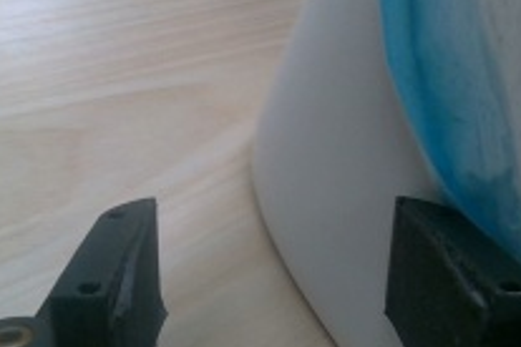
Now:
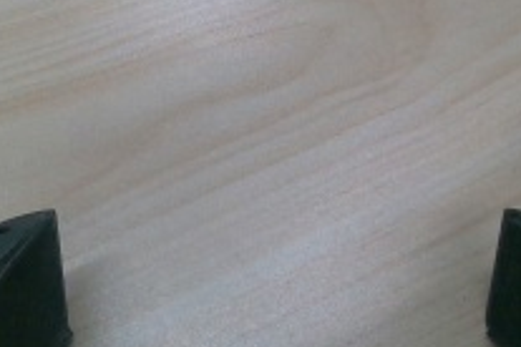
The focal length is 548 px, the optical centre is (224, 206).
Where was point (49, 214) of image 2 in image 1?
on the gripper
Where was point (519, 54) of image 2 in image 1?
[155, 195]
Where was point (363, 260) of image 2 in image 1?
out of view
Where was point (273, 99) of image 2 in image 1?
out of view
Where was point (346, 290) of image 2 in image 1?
out of view
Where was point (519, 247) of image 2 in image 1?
on the gripper
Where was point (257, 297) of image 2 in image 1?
out of view
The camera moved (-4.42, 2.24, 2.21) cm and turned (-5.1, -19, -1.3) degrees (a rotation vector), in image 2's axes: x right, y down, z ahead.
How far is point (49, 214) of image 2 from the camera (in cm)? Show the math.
Match in image 1: it moves with the camera, so can't triangulate
Depth by eye ≈ 9.2 cm
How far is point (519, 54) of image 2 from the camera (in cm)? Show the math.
Match in image 1: (155, 195)
Lens distortion: small
Without the rotation = (155, 195) rotated by (5.1, 19, 1.3) degrees = (340, 146)
Shift in x = 340 - 519 = -179 px
Pixels from centre = 340 - 224 = 116 px
Depth = (focal length * move right - pixels from centre * move ahead) / shift = (548 * (-4.42) - 116 * 2.21) / (-179) = (-2422.16 - 256.36) / (-179) = -2678.52 / (-179) = 15.0 cm
